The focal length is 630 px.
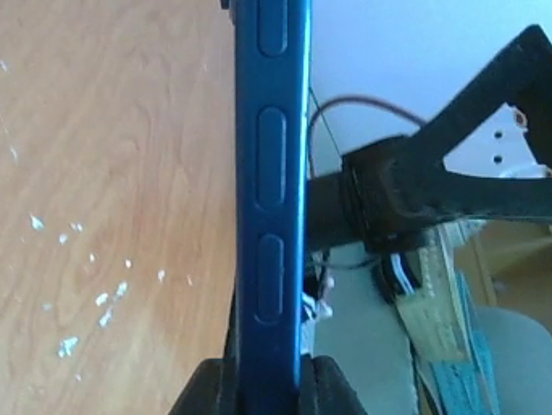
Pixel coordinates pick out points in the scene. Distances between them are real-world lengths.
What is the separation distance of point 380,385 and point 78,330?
1.819ft

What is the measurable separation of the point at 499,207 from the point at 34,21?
231 mm

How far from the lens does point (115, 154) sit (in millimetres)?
337

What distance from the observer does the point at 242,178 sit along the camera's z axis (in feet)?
0.226

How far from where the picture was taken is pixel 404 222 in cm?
47.0

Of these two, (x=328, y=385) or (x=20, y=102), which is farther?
(x=20, y=102)

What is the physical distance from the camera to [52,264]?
0.880 ft

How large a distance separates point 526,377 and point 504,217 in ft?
4.237

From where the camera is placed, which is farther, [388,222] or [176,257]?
[388,222]

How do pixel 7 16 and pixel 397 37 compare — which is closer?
pixel 7 16

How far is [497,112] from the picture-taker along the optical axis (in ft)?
0.642

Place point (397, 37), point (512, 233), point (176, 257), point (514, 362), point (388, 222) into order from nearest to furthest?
point (176, 257) < point (388, 222) < point (397, 37) < point (514, 362) < point (512, 233)

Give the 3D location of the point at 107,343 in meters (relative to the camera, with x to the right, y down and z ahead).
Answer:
(-0.077, 0.062, 0.291)

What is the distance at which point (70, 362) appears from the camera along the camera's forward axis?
264 mm

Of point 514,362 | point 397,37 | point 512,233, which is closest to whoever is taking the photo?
point 397,37

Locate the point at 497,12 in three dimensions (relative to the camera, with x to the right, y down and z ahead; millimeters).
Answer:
(258, -228, 728)

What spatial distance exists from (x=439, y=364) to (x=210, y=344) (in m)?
0.866

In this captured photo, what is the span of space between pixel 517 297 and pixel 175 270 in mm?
4372

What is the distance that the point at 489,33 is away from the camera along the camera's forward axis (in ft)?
2.448

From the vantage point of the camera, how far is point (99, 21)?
1.160ft

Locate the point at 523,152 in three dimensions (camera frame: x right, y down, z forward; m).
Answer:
(0.076, -0.017, 0.195)

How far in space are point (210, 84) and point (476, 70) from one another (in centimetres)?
42.2

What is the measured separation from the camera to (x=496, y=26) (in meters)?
0.740
